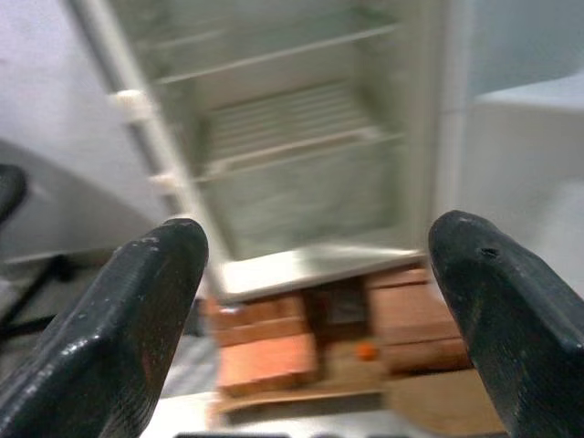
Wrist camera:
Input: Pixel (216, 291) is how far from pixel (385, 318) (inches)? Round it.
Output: distance from pixel (385, 318) to pixel (216, 291) is roughly 13 inches
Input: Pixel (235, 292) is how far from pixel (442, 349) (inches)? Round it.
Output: distance from pixel (442, 349) to pixel (235, 292) is roughly 16 inches
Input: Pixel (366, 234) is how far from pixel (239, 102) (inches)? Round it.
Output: distance from pixel (239, 102) to pixel (366, 234) is roughly 16 inches
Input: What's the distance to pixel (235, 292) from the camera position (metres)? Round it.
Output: Pixel (235, 292) appears at a camera distance of 0.73 metres.
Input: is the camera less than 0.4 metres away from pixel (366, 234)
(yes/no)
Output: No
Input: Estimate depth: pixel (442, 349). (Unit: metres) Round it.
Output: The estimated depth of pixel (442, 349) from the camera is 0.69 metres.
